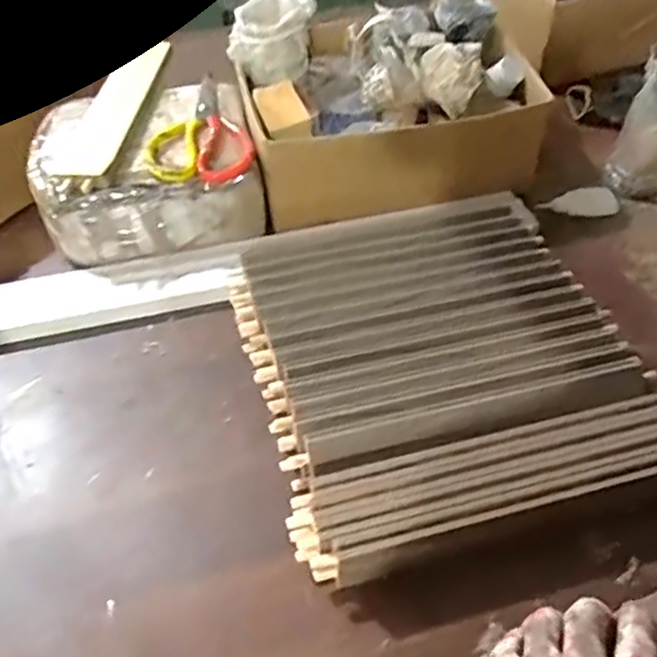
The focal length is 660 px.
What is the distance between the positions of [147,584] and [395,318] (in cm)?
30.4

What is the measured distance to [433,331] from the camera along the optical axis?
0.595 metres

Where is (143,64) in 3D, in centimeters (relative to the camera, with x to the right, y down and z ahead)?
(-21.0, -30.1, 74.0)

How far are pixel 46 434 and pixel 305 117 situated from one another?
393 mm

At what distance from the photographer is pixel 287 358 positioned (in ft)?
1.867

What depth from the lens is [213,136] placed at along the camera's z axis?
0.662m

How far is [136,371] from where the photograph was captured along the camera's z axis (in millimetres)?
615

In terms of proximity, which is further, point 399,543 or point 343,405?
point 343,405

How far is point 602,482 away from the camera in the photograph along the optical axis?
0.490 meters

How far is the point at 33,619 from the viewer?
1.531ft

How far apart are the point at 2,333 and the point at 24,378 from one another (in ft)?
0.198

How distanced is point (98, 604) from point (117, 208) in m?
0.354

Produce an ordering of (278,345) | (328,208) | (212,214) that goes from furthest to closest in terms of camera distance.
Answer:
(328,208) → (212,214) → (278,345)

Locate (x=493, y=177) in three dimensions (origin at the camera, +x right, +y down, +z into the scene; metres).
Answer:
(0.189, -0.174, 0.751)

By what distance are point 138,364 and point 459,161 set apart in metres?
0.408

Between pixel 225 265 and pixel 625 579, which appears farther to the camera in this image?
pixel 225 265

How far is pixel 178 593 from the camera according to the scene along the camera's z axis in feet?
1.600

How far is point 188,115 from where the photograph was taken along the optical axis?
692 millimetres

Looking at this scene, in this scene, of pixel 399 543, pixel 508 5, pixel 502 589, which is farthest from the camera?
pixel 508 5

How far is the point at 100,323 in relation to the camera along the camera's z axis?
63.8cm

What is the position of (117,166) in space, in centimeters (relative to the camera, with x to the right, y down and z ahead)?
(-20.5, -15.8, 63.3)

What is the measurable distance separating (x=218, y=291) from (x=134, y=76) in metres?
0.278

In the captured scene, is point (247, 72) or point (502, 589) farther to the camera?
point (247, 72)
